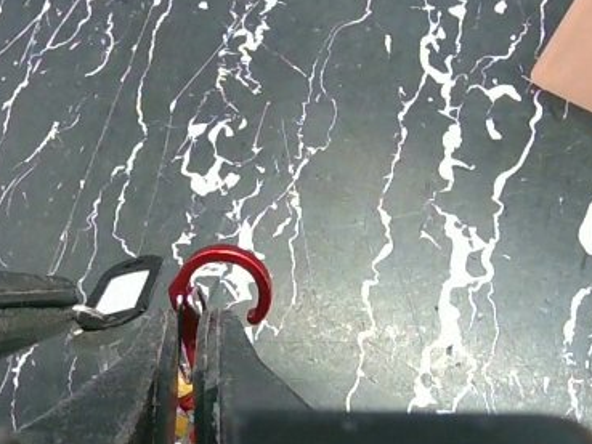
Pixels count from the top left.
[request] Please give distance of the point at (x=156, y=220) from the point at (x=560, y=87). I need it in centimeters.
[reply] Approximately 20.5 cm.
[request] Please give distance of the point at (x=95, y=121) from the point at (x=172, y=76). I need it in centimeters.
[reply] Approximately 4.8 cm.
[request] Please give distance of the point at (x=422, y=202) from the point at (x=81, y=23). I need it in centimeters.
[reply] Approximately 21.2 cm.
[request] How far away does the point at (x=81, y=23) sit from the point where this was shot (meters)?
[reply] Approximately 0.349 m.
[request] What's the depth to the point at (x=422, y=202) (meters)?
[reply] Approximately 0.311 m.
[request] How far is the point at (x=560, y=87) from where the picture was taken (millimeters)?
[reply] Approximately 315 mm.
